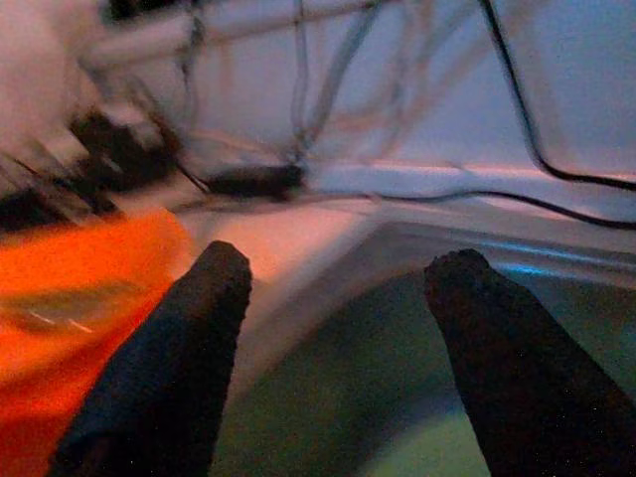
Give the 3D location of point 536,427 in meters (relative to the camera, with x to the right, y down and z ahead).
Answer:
(0.034, 0.031, 0.062)

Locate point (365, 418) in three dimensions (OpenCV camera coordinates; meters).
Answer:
(0.039, 0.155, 0.329)

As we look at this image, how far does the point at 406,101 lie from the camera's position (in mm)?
396

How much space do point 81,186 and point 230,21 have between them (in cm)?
32.4

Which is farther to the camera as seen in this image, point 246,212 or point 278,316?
point 246,212

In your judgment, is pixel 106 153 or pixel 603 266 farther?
pixel 106 153

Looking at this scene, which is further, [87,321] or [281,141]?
[281,141]

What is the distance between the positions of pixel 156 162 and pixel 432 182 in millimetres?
438

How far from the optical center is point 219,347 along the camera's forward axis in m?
0.074

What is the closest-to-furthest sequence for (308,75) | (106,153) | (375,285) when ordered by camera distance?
(375,285)
(308,75)
(106,153)

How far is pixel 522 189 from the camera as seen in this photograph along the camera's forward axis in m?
0.355

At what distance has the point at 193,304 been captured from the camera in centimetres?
7.2

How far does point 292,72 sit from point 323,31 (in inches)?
2.58

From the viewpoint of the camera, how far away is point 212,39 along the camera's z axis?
0.509m

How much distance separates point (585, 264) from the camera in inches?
11.12

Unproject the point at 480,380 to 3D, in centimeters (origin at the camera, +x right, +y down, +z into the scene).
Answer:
(3.1, 2.8, 7.5)

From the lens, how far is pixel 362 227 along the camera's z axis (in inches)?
15.58

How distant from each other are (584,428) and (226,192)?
51.1 cm

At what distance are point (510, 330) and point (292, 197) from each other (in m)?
0.434

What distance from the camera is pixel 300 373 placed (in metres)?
0.270

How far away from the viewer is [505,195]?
1.204 feet

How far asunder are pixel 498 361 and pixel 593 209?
0.315 m

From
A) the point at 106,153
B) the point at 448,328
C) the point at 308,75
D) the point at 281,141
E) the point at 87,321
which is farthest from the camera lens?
the point at 106,153
